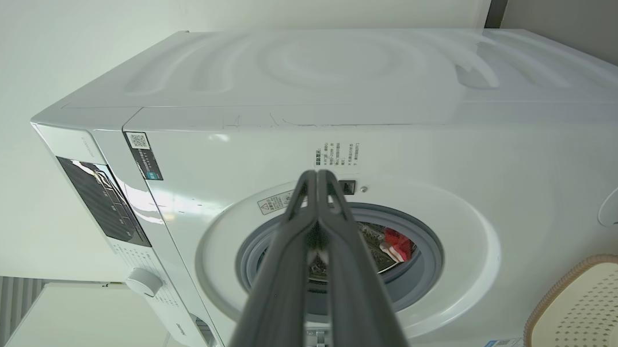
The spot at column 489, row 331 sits 22.8 inches from the camera.
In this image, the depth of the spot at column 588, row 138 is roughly 11.5 inches.
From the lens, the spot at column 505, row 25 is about 29.2 inches away.
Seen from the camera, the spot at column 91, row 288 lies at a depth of 57.8 inches.
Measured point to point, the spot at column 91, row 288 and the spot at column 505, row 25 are 81.7 inches apart.
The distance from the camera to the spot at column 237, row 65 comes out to 17.4 inches.
